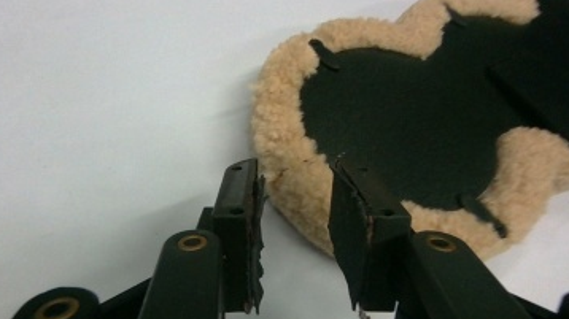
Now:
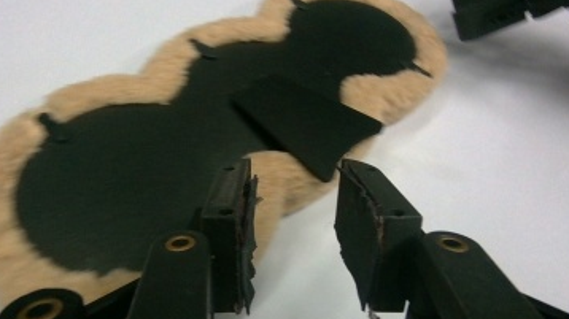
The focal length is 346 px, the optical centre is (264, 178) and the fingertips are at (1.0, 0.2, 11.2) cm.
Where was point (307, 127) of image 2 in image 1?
out of view
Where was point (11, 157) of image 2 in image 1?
[297, 72]
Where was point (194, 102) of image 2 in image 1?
[450, 64]
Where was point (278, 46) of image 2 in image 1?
[525, 30]
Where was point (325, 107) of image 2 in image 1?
out of view
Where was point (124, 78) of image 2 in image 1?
[388, 25]
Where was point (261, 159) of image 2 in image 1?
[532, 135]
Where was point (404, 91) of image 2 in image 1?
out of view
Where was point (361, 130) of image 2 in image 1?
out of view
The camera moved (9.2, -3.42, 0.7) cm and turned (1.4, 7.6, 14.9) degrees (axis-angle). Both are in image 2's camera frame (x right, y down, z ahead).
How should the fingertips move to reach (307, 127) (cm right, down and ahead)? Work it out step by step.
In image 1: out of view, so can't triangulate
Depth by eye ≈ 17.4 cm
Right of the camera = (x − centre x) × depth ÷ focal length = (307 − 264) × 17.4 ÷ 346 = 2.2 cm
Down from the camera = (y − centre y) × depth ÷ focal length = (127 − 178) × 17.4 ÷ 346 = -2.6 cm
Offset = (right, down, depth) − fingertips = (2.2, -2.6, 17.4) − (1.0, 0.2, 11.2) = (1.2, -2.8, 6.2) cm
Between the fingers? no
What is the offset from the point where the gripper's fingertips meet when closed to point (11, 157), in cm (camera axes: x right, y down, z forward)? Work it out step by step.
In image 1: (297, 72)
Lens distortion: small
With the camera's turn undone = (297, 72) rotated by (-1.4, -7.6, -14.9) degrees = (224, 82)
Shift in x = 224 − 11 = 213 px
Pixels from centre = 224 − 264 = -40 px
Depth = (focal length × move right − pixels from centre × move ahead) ÷ shift = (346 × 9.2 − (-40) × 0.7) ÷ 213 = (3183.2 − (-28)) ÷ 213 = 3211.2 ÷ 213 = 15.1 cm
Right of the camera = (x − centre x) × depth ÷ focal length = (11 − 264) × 15.1 ÷ 346 = -11.0 cm
Down from the camera = (y − centre y) × depth ÷ focal length = (157 − 178) × 15.1 ÷ 346 = -0.9 cm
Offset = (right, down, depth) − fingertips = (-11.0, -0.9, 15.1) − (1.0, 0.2, 11.2) = (-12.0, -1.1, 3.9) cm
Between the fingers? no
